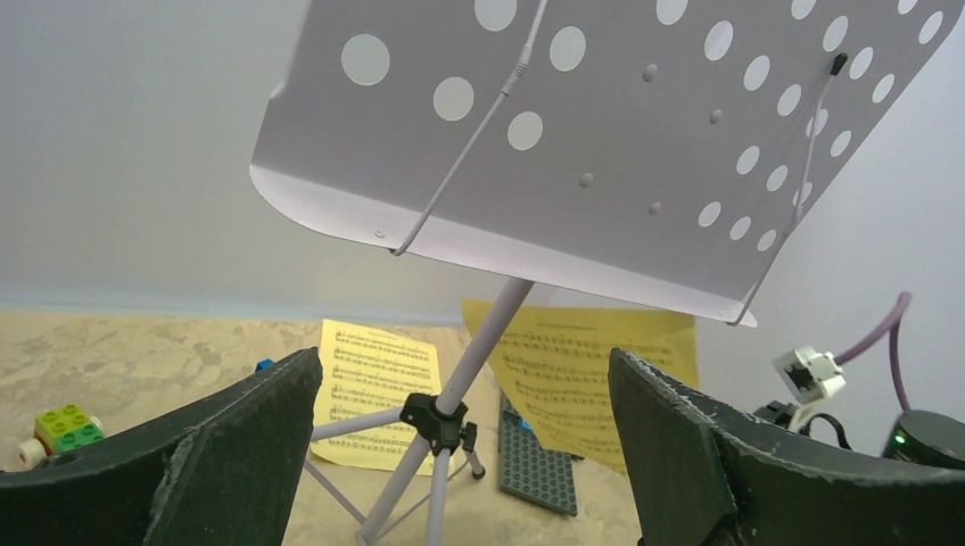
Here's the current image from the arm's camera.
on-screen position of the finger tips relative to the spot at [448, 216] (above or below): below
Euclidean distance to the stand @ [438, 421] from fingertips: 0.300 m
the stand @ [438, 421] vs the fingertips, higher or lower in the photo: lower
